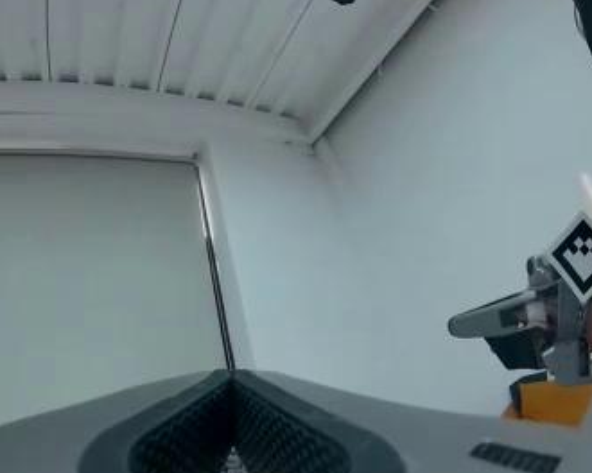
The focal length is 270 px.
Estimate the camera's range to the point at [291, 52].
Roughly 1.62 m.
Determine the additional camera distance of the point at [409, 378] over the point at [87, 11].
Depth difference is 0.76 m.
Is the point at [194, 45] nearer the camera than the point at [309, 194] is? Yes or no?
Yes.
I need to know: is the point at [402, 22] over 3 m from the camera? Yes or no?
No.
